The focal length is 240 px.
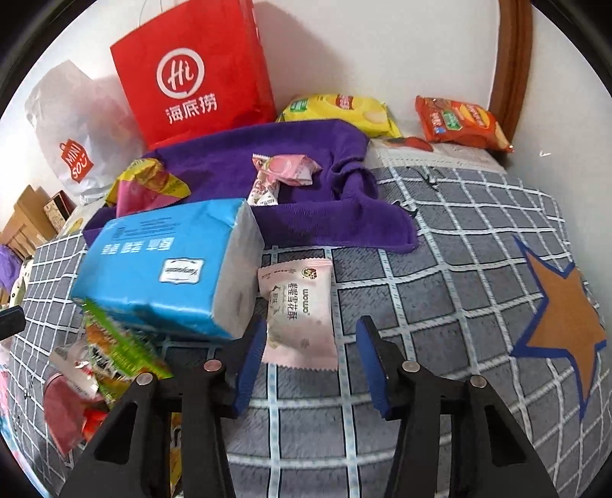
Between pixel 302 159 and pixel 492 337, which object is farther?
pixel 302 159

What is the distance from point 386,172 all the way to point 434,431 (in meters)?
0.244

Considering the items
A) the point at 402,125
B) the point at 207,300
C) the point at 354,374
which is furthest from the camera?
the point at 402,125

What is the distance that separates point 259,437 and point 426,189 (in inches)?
10.16

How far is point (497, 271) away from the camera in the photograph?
153 mm

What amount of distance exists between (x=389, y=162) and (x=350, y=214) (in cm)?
14.6

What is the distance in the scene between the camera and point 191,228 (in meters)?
0.129

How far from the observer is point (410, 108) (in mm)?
359

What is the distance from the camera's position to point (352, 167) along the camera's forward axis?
0.599 feet

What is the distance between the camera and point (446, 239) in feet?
0.578

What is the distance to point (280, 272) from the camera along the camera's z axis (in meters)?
0.159

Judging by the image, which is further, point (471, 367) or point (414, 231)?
point (414, 231)

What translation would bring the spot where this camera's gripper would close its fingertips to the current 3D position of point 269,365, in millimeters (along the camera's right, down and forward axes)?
(-26, 27, 4)

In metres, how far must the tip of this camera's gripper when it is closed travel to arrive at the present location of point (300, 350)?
0.018

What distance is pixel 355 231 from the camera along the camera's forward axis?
0.565 feet

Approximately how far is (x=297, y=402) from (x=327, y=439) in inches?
1.14

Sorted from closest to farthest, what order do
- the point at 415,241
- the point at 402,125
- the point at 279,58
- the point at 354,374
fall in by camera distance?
the point at 354,374 → the point at 415,241 → the point at 279,58 → the point at 402,125

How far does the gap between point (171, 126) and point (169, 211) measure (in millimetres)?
266

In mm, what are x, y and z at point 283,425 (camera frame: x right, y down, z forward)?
(-15, 94, 111)

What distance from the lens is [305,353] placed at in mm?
132

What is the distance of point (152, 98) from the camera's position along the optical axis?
0.788 feet

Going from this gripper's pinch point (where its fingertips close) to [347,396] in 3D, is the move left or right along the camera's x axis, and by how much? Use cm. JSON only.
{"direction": "right", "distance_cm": 2.0}

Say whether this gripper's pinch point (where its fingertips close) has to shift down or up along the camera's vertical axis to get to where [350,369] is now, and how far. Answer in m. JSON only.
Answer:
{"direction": "down", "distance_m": 0.027}

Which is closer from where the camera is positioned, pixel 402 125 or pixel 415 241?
pixel 415 241

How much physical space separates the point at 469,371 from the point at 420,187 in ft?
0.595

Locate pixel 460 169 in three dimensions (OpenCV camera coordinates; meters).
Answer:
(0.188, -0.114, 0.236)

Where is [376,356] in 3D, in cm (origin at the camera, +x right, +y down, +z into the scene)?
(2.5, 3.6, 8.2)
